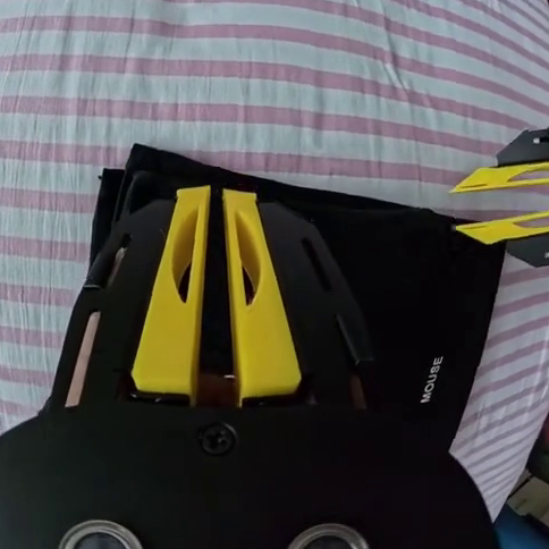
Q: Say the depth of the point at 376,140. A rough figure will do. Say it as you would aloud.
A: Twenty-six centimetres.
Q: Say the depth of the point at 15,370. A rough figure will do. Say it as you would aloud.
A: Twenty-one centimetres.
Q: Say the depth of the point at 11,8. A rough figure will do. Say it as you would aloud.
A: Fourteen centimetres.
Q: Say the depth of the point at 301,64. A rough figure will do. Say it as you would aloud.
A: Twenty-three centimetres.
